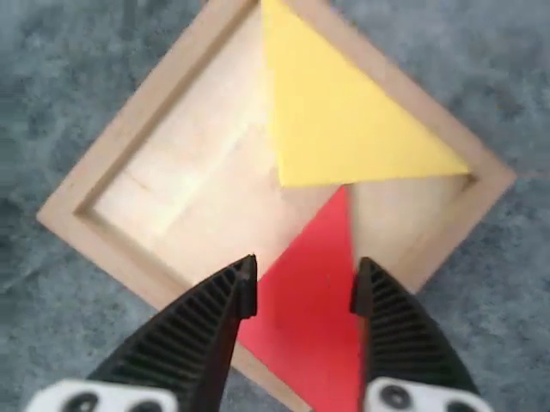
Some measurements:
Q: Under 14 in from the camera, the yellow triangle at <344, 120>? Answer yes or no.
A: Yes
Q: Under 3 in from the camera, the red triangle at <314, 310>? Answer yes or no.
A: No
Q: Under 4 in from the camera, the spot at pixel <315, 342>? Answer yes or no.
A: No
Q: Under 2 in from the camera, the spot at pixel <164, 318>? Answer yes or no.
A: No
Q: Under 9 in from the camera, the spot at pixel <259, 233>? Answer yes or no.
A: Yes
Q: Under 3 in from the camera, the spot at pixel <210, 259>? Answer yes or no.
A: No
